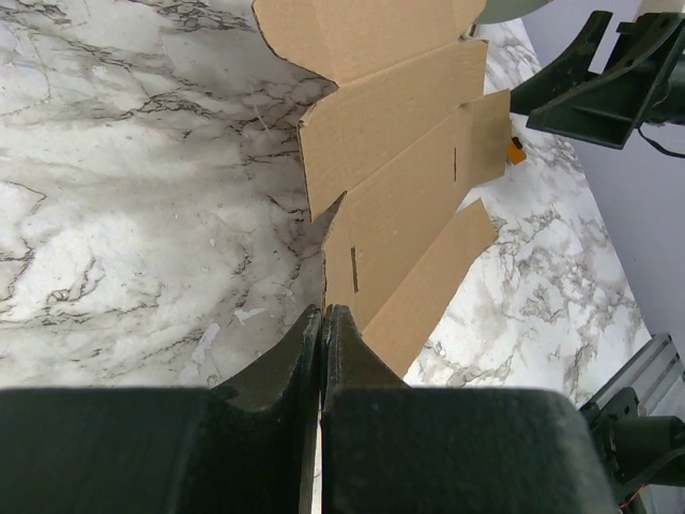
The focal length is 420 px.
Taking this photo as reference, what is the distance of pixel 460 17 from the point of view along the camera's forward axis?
0.986 feet

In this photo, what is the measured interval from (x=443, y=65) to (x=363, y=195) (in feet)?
0.437

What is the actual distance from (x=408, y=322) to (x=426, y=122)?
137 millimetres

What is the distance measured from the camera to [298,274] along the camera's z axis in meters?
0.264

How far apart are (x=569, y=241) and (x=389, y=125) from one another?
1.342 feet

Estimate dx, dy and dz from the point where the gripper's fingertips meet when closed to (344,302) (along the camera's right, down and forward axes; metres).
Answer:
(0.006, 0.002, 0.066)

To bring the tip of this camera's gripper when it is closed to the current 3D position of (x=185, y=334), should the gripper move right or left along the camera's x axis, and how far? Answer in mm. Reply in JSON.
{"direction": "left", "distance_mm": 74}

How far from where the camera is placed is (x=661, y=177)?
615 mm

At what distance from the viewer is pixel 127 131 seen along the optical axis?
223 mm

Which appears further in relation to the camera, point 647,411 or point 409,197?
point 647,411

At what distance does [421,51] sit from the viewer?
25.3cm

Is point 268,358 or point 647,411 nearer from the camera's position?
point 268,358

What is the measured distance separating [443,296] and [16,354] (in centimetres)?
27.1

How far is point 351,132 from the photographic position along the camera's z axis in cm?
19.5

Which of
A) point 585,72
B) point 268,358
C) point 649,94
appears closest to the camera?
point 268,358

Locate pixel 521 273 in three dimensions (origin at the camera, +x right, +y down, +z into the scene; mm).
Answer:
(183, 11, 437)

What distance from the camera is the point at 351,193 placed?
20.7 cm

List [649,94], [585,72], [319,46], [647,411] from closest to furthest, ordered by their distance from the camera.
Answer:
1. [319,46]
2. [649,94]
3. [585,72]
4. [647,411]

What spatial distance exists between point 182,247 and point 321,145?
10.1cm

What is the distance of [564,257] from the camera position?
0.515m

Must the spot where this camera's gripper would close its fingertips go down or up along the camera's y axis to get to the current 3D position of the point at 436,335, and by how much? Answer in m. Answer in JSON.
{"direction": "down", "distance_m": 0.038}

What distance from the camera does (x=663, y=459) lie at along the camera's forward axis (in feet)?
1.250

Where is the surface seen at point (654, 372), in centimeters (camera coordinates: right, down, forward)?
(42.4, 15.1, 57.1)

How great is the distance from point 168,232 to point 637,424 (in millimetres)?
464

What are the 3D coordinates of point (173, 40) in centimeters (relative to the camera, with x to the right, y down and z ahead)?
(-10.7, -13.8, 25.8)

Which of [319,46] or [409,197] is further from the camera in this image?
[409,197]

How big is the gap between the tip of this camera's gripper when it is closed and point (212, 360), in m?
0.096
